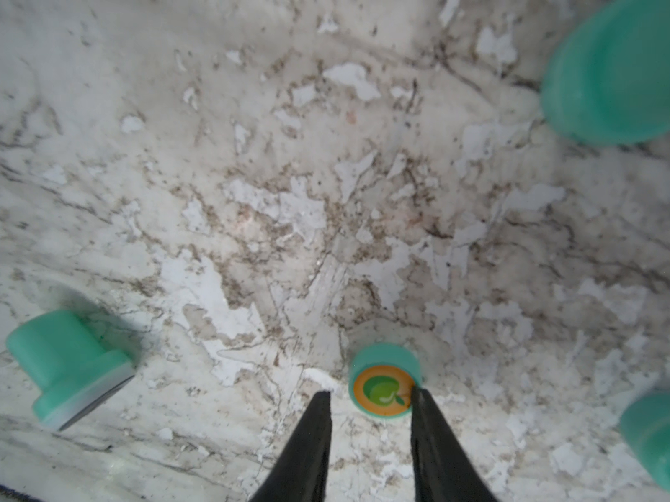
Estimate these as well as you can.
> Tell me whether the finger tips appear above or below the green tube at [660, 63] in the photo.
below
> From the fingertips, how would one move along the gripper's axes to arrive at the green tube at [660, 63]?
4.7 cm to the right; 9.3 cm up; 1.0 cm back
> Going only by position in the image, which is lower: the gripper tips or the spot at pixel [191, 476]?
the spot at pixel [191, 476]
